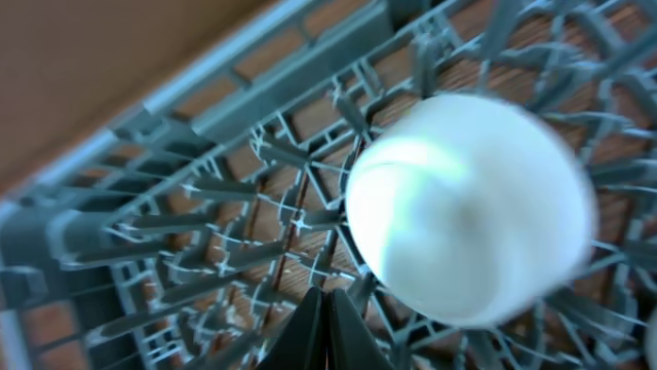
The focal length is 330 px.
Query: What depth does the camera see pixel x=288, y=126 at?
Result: Looking through the camera, pixel x=288, y=126 is about 10.7 in away.
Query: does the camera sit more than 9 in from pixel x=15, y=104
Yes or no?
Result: Yes.
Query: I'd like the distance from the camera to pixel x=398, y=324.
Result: The distance from the camera to pixel x=398, y=324 is 9.5 in.
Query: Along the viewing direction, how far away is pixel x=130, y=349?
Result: Seen from the camera, pixel x=130, y=349 lies at a depth of 11.3 in.
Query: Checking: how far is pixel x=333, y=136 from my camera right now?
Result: From where the picture was taken, pixel x=333, y=136 is about 10.4 in away.
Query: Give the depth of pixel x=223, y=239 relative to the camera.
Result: Relative to the camera, pixel x=223, y=239 sits at a depth of 11.2 in.
